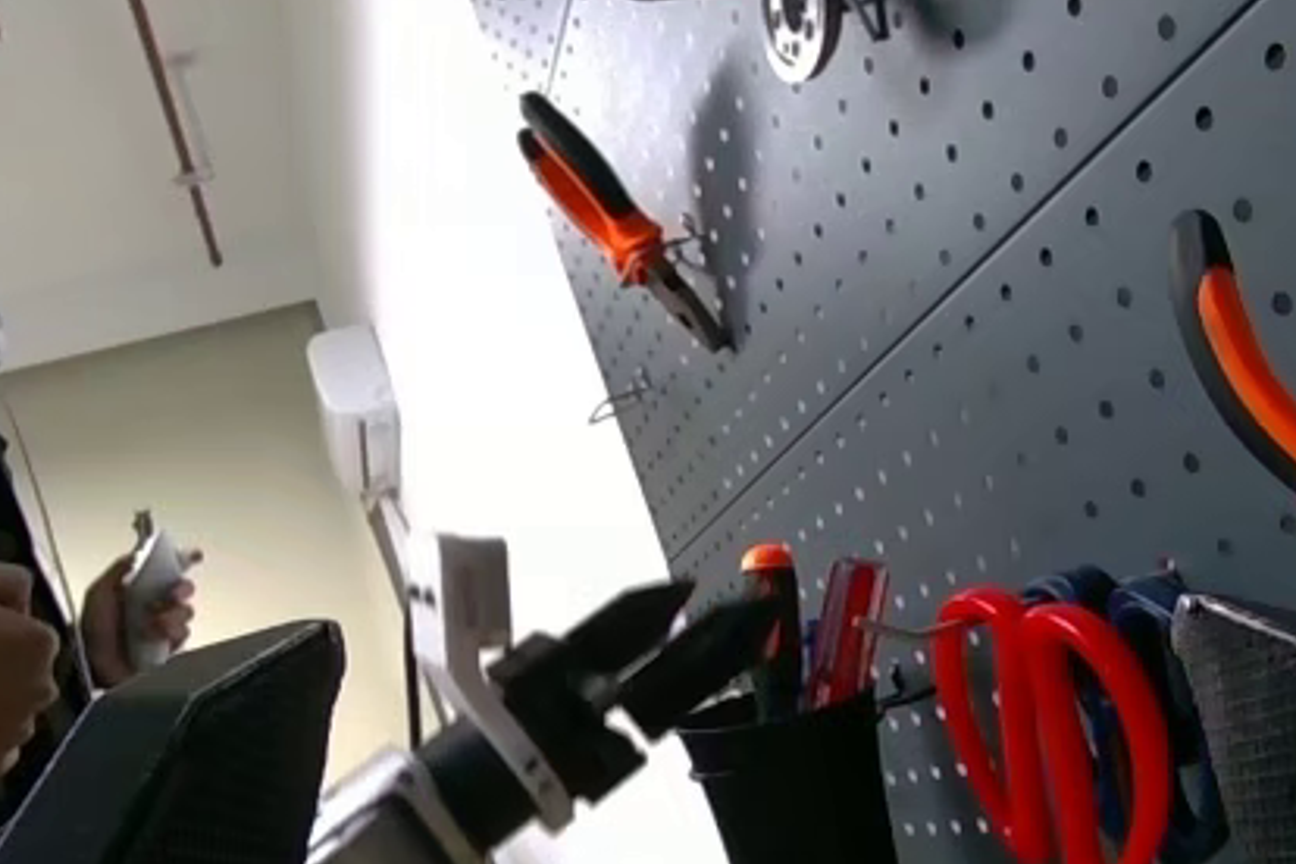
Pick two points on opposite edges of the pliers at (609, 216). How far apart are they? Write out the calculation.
Physical size ≈ 15.5 cm
Endpoints: (520, 107), (718, 349)
Size in pixels = √((718 - 520)² + (349 - 107)²) = 313 px
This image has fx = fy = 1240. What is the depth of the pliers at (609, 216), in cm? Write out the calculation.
Distance from the camera = focal length × physical size / size in pixels = 1240 × 15.5 / 313 = 61.4 cm
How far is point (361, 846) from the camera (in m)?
0.41
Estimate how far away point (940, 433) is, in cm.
43.3
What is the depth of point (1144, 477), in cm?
33.7
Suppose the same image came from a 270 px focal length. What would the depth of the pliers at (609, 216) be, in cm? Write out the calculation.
Distance from the camera = focal length × physical size / size in pixels = 270 × 15.5 / 313 = 13.4 cm
